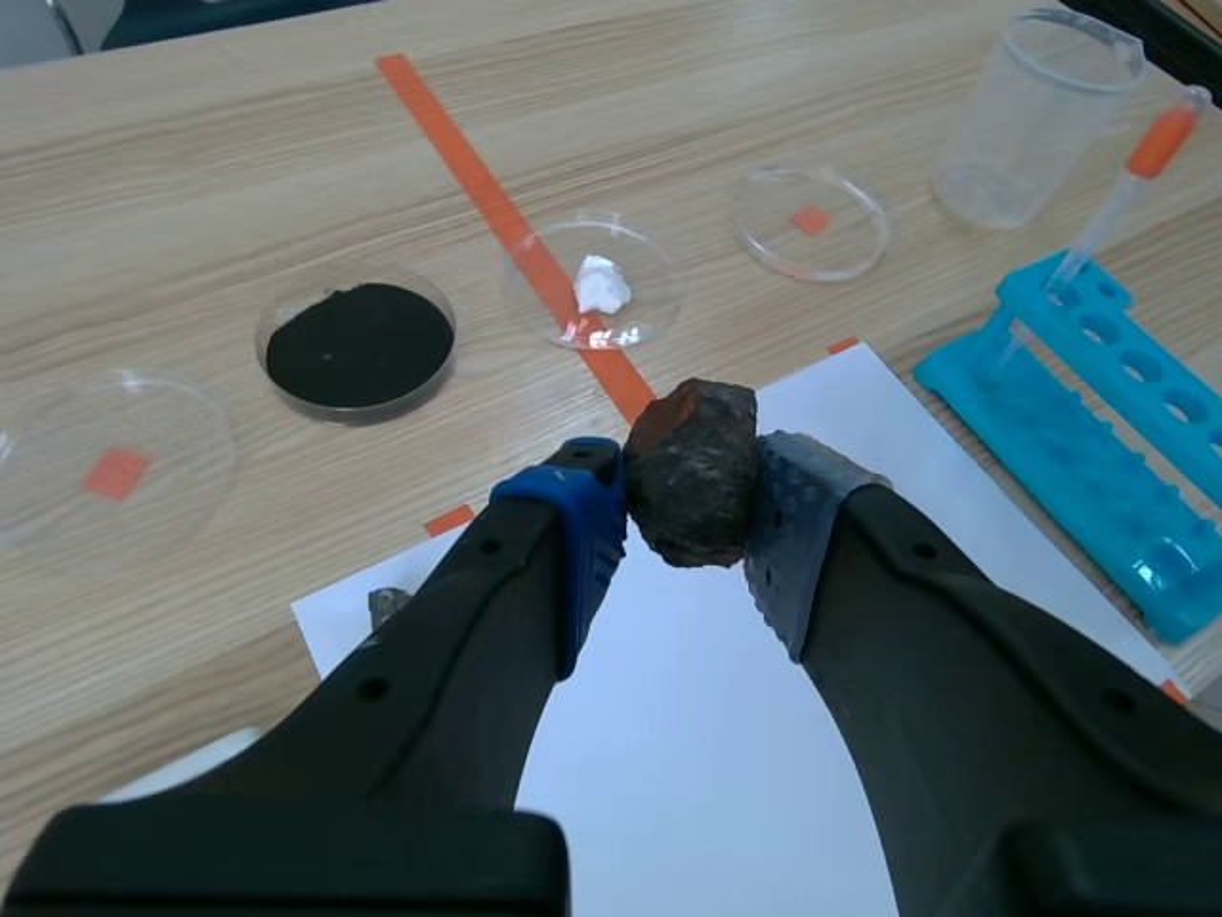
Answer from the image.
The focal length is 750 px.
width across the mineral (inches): 0.9
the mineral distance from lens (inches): 5.0
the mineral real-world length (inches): 1.3
